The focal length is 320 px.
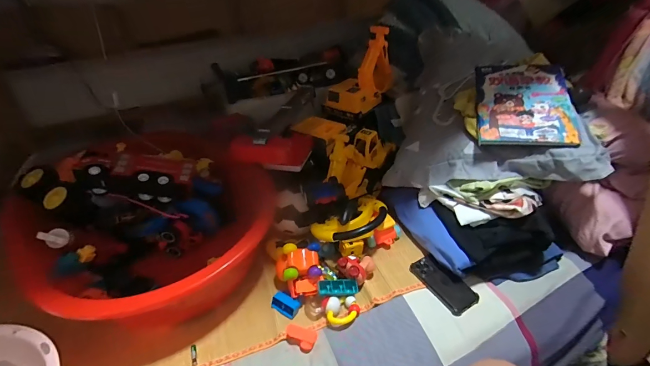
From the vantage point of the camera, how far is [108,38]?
49.45 inches

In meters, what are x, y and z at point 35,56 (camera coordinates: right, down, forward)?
(-1.048, -0.459, 1.159)

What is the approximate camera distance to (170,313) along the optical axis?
0.671 meters

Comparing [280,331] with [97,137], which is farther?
[97,137]

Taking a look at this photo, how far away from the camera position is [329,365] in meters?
0.612

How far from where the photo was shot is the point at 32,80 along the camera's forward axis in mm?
1169

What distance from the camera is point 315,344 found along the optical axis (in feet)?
2.098

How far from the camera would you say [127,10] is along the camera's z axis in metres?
1.266

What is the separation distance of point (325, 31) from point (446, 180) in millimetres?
1134

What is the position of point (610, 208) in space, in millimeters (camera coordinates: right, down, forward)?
(600, 54, 671)

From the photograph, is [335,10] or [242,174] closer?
[242,174]

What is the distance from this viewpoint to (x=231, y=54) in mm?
1519

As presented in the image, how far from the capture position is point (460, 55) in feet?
3.971

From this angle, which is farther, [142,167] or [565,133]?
[142,167]

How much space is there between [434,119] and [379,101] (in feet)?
1.354

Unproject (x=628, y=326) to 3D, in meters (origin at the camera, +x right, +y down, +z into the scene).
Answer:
(0.693, 0.329, 0.731)

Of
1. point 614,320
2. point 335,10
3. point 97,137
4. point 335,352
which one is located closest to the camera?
point 335,352

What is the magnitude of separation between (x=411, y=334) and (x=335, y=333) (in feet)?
0.498

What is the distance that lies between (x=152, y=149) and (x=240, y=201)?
2.412ft

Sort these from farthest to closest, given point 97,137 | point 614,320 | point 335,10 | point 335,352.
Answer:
point 335,10, point 97,137, point 614,320, point 335,352

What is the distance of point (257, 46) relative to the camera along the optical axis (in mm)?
1553

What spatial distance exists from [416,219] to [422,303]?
8.92 inches

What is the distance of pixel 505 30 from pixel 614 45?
53.2cm
